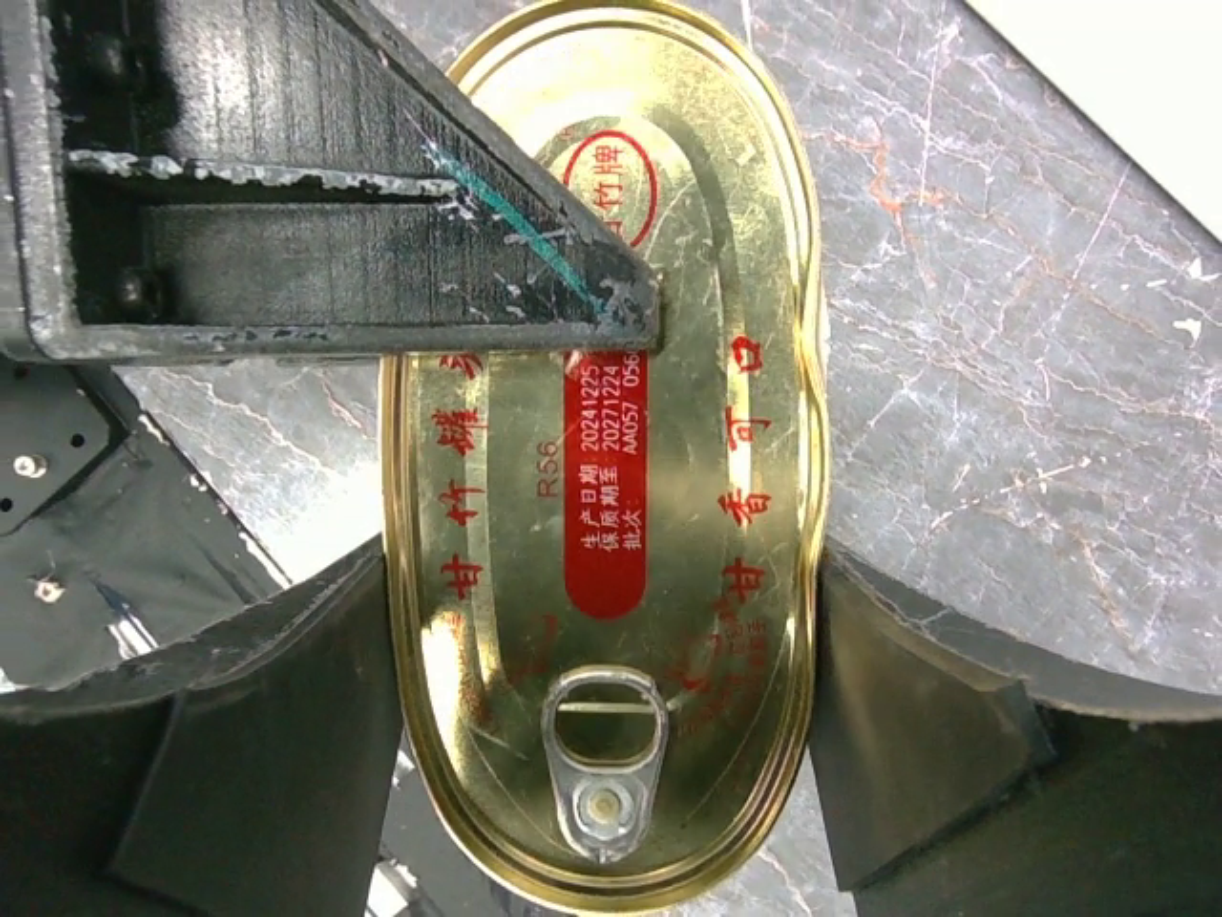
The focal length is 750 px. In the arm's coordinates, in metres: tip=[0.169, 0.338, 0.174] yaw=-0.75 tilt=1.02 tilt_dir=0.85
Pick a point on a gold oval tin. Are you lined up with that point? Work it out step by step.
Gold oval tin: at (604, 516)
Spot straight below the gripper: (601, 545)
Error right in the picture ~ 0.002 m
Error up in the picture ~ 0.005 m
Picture right, in the arm's axes = (cos(yaw), sin(yaw)) = (cos(-0.75), sin(-0.75)) = (0.732, -0.682)
Picture up, in the arm's axes = (-sin(yaw), cos(yaw)) = (0.682, 0.732)
Move = error right * picture right + error up * picture up = 0.002 * (0.732, -0.682) + 0.005 * (0.682, 0.732) = (0.005, 0.002) m
New position = tip + move = (0.169, 0.338) + (0.005, 0.002) = (0.174, 0.340) m
Length of the move = sqrt(0.005**2 + 0.002**2) = 0.005 m
Lined up (within 0.02 m)? 0.005 < 0.02, so yes
